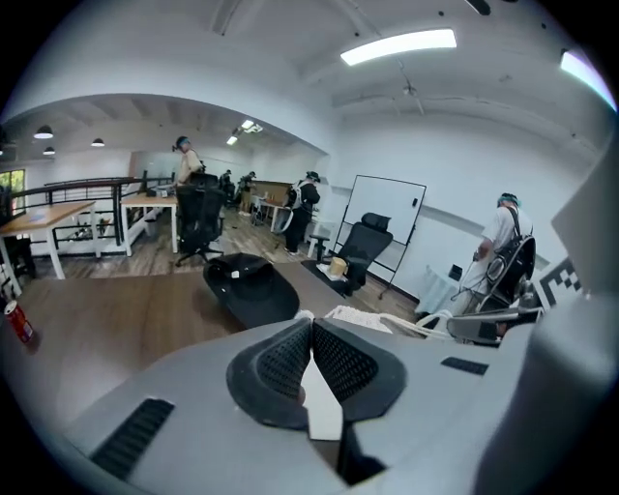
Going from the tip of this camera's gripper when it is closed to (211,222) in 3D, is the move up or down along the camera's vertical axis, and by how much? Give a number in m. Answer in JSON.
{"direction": "up", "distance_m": 0.330}

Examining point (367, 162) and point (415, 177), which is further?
point (367, 162)

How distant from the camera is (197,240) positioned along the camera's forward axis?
129.7 centimetres

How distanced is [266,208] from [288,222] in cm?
300.4

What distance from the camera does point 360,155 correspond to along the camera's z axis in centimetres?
240.8

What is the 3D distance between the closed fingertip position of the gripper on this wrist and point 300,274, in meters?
0.517

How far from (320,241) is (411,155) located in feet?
6.651

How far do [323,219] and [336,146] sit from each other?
1.671 meters

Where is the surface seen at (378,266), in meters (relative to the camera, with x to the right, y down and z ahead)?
(1.216, 0.344, 2.436)

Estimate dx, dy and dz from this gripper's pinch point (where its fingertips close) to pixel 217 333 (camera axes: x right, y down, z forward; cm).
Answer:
(-21.7, 14.0, 15.6)

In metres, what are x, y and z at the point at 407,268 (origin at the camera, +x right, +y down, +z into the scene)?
(1.544, 0.337, 2.046)

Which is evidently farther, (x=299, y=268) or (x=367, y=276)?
(x=367, y=276)

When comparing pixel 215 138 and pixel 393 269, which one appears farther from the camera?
pixel 215 138

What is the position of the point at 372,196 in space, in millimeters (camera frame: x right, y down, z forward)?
(1017, -819, 2187)

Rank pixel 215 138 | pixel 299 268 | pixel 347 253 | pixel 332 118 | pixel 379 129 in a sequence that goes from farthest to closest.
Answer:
pixel 215 138, pixel 332 118, pixel 379 129, pixel 347 253, pixel 299 268

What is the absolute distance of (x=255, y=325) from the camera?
0.994ft

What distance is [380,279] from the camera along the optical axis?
240.1 centimetres

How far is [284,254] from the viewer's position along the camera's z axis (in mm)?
2545

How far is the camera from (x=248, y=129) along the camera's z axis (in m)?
3.248

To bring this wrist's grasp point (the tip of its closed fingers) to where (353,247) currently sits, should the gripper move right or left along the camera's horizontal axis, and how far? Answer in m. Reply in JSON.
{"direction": "right", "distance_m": 0.454}

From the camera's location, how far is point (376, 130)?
6.870ft

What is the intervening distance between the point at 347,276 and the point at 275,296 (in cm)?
106.4

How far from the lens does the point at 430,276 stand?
126.2 centimetres

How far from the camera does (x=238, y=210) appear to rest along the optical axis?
5.029 m

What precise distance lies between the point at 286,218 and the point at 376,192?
1519 mm

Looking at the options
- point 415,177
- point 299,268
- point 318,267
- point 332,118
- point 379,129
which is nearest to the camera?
point 299,268

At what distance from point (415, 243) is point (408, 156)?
1.378 m
